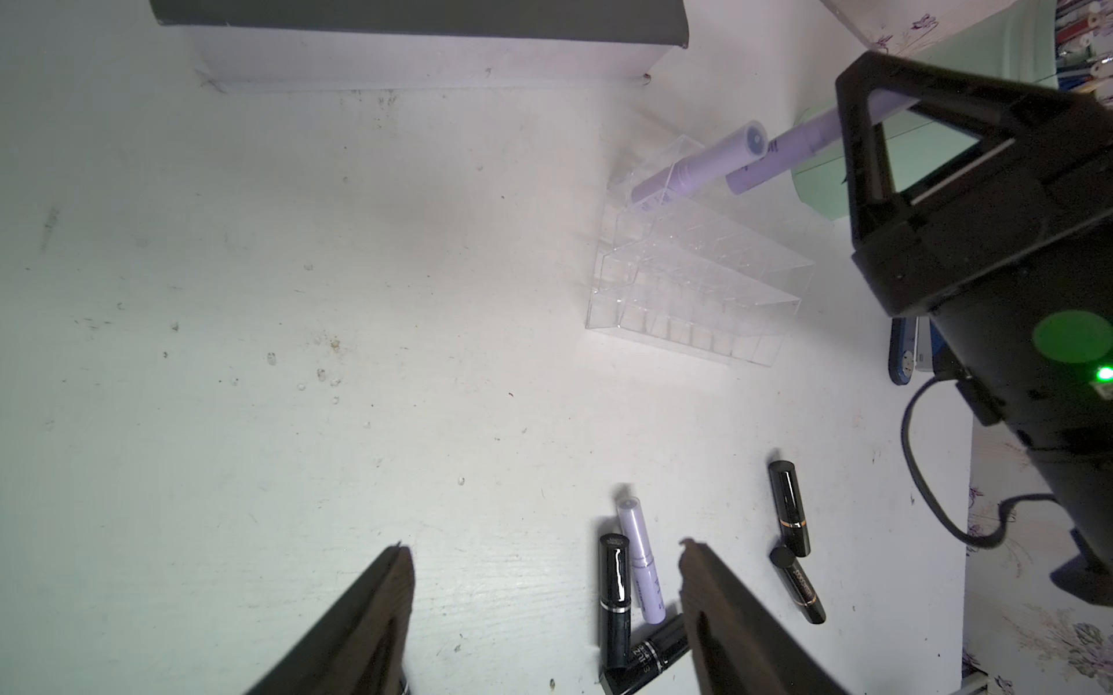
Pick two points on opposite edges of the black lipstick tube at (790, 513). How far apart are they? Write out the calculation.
True span: about 8.3 cm
Opposite edges: (780, 460), (799, 556)
Span in pixels = sqrt((799 - 780)^2 + (556 - 460)^2) = 98 px
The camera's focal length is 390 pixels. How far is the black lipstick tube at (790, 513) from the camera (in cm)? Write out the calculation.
Depth = focal length * true span / span in pixels = 390 * 8.3 / 98 = 33.0 cm
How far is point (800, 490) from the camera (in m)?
0.371
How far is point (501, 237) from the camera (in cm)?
23.9
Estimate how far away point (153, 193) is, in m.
0.168
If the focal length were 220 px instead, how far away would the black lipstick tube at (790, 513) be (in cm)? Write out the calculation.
Depth = focal length * true span / span in pixels = 220 * 8.3 / 98 = 18.6 cm
